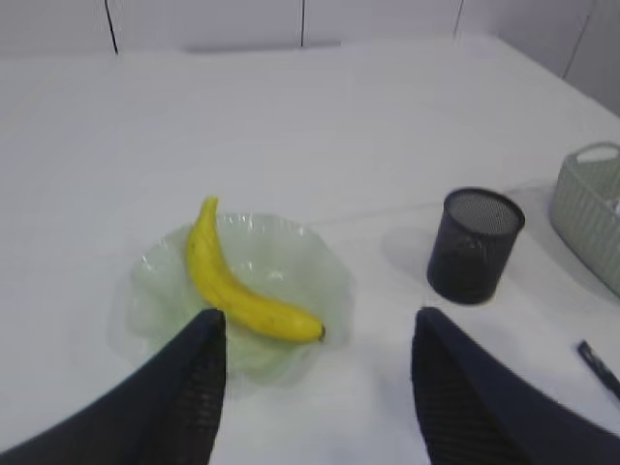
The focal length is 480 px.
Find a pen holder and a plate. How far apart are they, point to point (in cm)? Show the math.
Pen holder: pixel (474, 247), depth ≈ 49.2 cm
Plate: pixel (156, 292), depth ≈ 48.4 cm
Offset in the image plane ≈ 32.8 cm
Depth offset = 49.2 - 48.4 = 0.8 cm
Distance = √(offset in the image plane² + depth offset²) = √(32.8² + 0.8²) = 32.8 cm
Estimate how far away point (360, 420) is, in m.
0.428
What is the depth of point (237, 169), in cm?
72.7
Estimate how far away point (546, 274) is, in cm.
58.3
